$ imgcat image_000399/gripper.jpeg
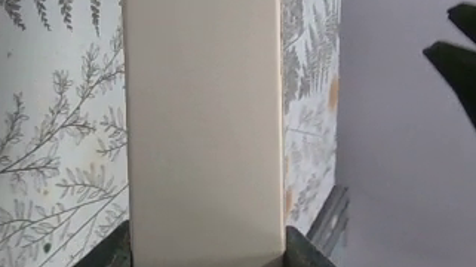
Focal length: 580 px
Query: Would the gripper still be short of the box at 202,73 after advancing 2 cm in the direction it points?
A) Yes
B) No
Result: B)
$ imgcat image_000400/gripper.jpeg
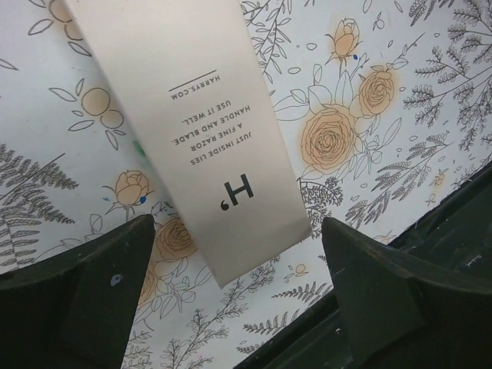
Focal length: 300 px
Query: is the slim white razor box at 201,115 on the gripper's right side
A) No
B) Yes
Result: A)
